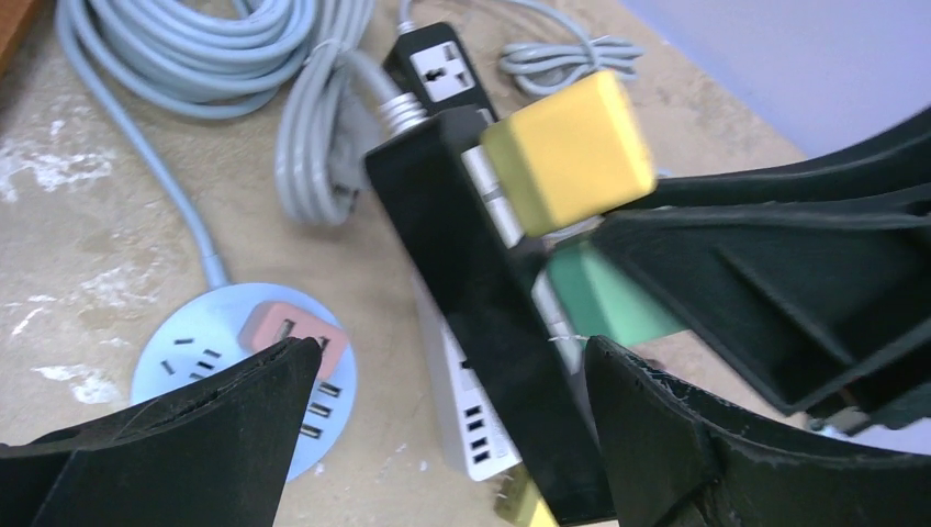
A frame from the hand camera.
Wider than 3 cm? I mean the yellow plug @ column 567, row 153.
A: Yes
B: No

A

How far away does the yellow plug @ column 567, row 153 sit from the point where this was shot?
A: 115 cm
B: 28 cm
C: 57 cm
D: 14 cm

D

